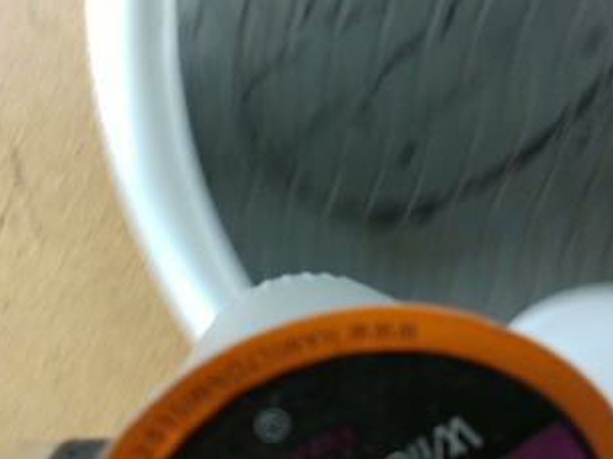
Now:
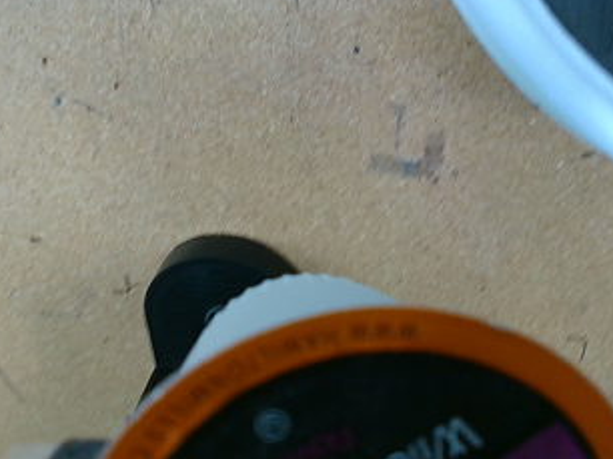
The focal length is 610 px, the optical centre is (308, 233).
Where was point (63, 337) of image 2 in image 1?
out of view
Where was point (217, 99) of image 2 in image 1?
[103, 326]
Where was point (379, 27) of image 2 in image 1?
hidden
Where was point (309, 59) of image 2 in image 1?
hidden
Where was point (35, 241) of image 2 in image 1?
out of view
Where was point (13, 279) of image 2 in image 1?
out of view
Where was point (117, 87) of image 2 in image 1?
[3, 312]
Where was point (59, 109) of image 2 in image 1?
out of view
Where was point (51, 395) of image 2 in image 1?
out of view
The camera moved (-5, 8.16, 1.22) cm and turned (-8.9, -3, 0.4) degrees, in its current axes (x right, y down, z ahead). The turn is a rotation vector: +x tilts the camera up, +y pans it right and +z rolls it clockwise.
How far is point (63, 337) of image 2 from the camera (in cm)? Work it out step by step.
Same point in image 1: out of view, so can't triangulate
Depth by eye ≈ 51.6 cm
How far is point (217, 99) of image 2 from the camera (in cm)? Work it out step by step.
Same point in image 1: (103, 326)
Lens distortion: small
With the camera's turn undone = (103, 326) rotated by (8.9, 3, -0.4) degrees = (140, 231)
Parallax in y = 231 − 99 = 132 px
Pixels from centre = 231 − 233 = -2 px
Depth = (focal length × move down − pixels from centre × move ahead) ÷ parallax = (610 × 8.16 − (-2) × 1.22) ÷ 132 = (4977.6 − (-2.44)) ÷ 132 = 4980.04 ÷ 132 = 37.7 cm
